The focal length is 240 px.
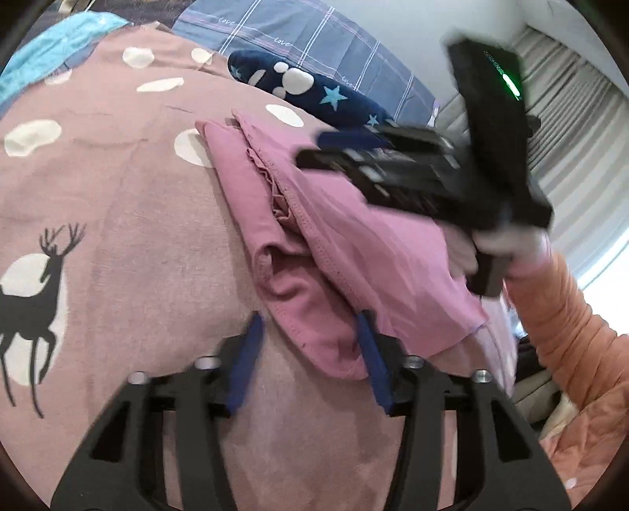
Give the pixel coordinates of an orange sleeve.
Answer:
(570, 334)

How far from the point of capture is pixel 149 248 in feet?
0.347

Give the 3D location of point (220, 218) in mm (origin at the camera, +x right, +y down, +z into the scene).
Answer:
(-57, -23, 144)

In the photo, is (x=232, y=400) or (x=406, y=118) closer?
(x=232, y=400)

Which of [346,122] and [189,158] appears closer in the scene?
[189,158]

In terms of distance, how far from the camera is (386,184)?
0.327 ft

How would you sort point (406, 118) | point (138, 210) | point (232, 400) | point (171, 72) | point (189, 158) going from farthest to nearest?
point (406, 118) → point (171, 72) → point (189, 158) → point (138, 210) → point (232, 400)

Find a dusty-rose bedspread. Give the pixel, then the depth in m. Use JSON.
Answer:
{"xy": [138, 236], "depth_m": 0.105}

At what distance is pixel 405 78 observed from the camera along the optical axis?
1017 millimetres

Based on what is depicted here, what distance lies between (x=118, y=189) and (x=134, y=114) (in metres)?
0.117

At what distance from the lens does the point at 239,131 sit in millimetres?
196

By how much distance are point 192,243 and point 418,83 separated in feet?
5.120

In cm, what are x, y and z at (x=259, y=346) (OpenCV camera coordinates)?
(-2.4, 4.2, 10.5)

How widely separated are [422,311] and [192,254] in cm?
19.1

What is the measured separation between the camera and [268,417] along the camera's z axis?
90 mm

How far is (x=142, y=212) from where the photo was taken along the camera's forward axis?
4.48 inches

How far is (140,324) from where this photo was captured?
0.272 ft

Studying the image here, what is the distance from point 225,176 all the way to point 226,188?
0.011 metres

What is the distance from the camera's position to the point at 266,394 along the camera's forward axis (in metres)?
0.097
